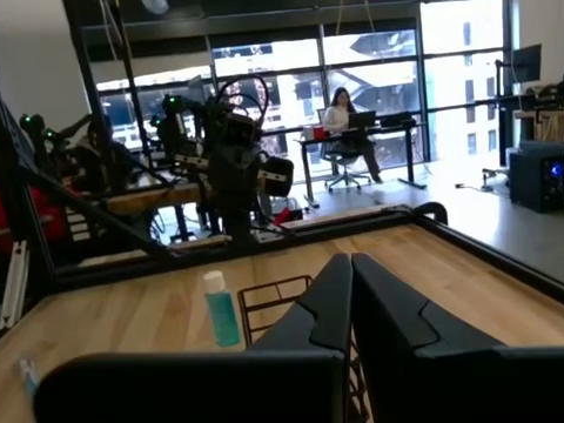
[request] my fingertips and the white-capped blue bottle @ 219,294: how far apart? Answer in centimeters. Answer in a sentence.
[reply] The distance from the fingertips to the white-capped blue bottle @ 219,294 is 37.2 centimeters.
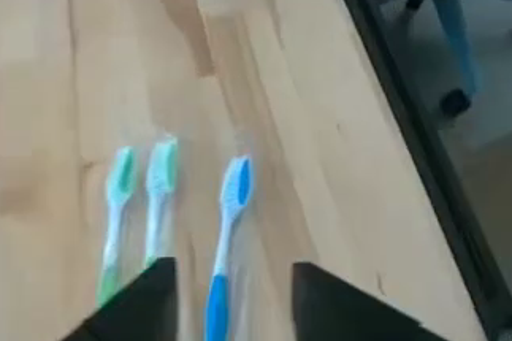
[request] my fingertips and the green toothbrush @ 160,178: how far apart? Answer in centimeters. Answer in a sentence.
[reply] The distance from the fingertips to the green toothbrush @ 160,178 is 17.5 centimeters.
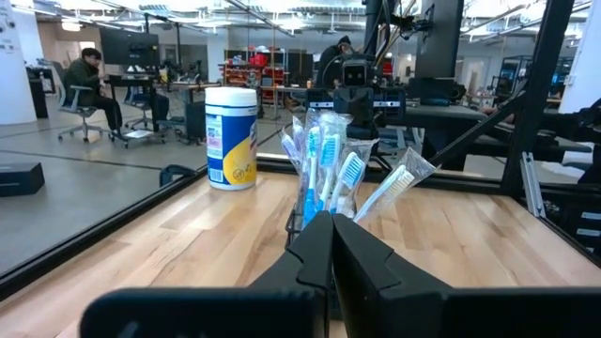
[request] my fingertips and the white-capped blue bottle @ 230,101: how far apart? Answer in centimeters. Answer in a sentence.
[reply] The distance from the fingertips to the white-capped blue bottle @ 230,101 is 43.4 centimeters.
